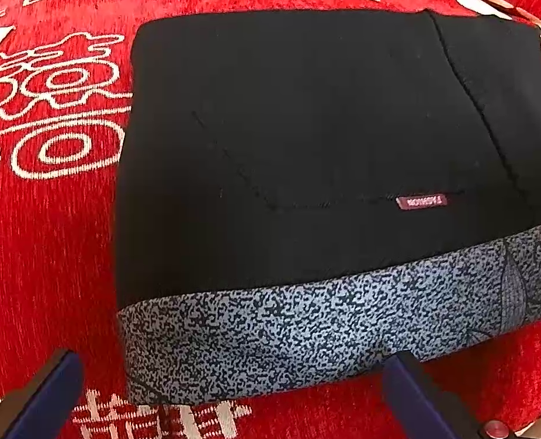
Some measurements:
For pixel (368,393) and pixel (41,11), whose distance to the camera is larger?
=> pixel (41,11)
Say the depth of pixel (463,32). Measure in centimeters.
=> 18.1
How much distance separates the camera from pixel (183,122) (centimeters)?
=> 15.3
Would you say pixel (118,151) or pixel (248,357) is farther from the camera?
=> pixel (118,151)
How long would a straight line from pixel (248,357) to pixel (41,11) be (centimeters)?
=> 40.6
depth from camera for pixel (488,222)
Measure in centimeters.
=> 13.5
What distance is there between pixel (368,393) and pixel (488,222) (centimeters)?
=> 10.5
